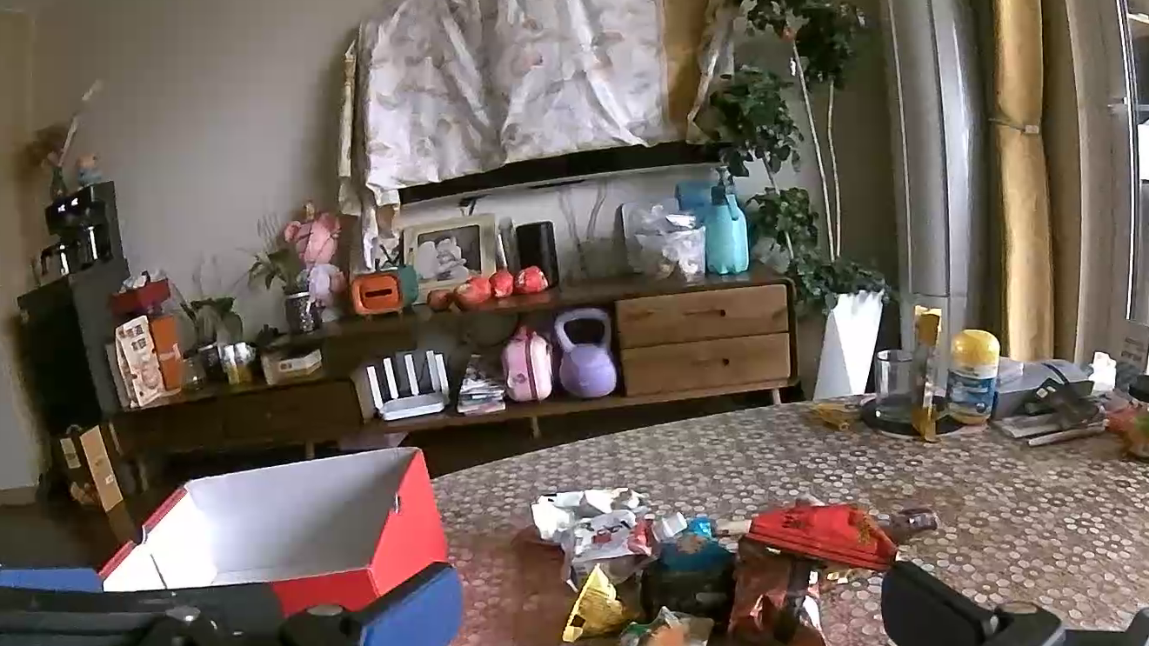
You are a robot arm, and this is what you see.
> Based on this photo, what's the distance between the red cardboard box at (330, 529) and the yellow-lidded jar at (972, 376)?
0.733 m or so.
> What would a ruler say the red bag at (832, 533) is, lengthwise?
Looks like 0.103 m.
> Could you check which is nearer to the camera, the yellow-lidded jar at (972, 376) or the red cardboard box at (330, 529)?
The red cardboard box is nearer.
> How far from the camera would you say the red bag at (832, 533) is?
0.454 m from the camera.
